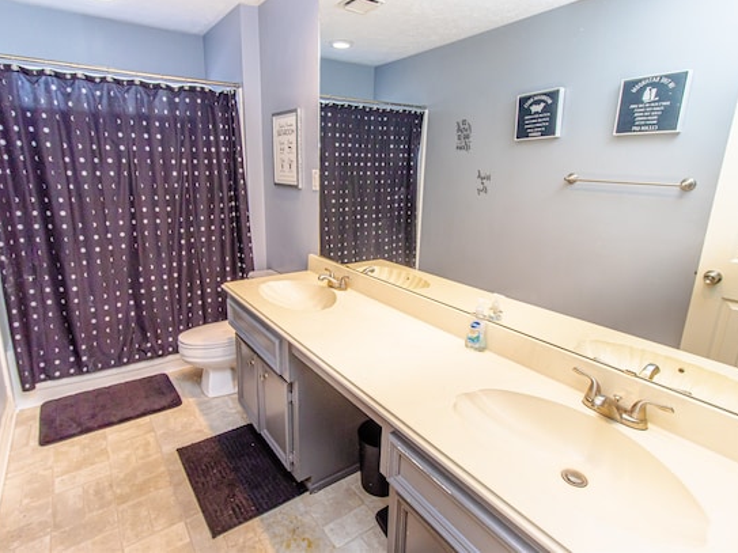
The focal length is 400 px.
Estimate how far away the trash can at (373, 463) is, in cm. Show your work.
Endpoints: (366, 419), (376, 497)
Real size ≈ 34.1 cm
Size in pixels = sqrt((376 - 366)^2 + (497 - 419)^2) = 79 px
Depth = focal length * real size / size in pixels = 400 * 34.1 / 79 = 172.7 cm
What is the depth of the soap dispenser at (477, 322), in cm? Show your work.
Endpoints: (478, 299), (478, 351)
Real size ≈ 17.2 cm
Size in pixels = 351 - 299 = 52 px
Depth = focal length * real size / size in pixels = 400 * 17.2 / 52 = 132.3 cm
